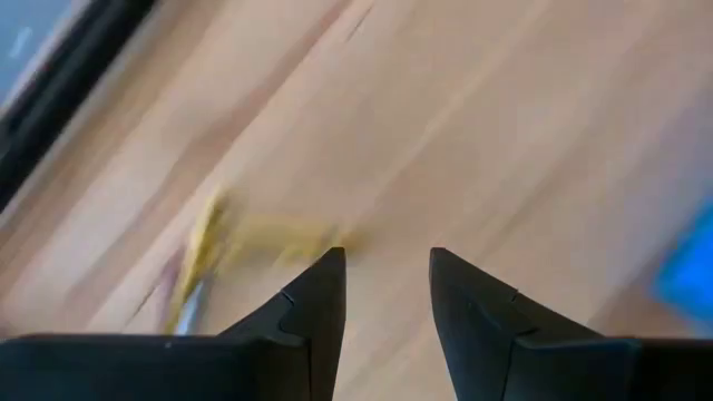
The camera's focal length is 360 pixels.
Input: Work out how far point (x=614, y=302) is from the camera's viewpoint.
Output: 20.2 centimeters
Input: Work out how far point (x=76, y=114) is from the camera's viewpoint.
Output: 23.3 centimeters
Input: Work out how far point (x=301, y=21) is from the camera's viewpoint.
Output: 21.6 centimeters
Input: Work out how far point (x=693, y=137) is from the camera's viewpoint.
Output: 19.6 centimeters
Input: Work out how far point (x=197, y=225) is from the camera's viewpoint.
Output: 22.6 centimeters
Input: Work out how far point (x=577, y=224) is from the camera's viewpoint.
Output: 20.3 centimeters
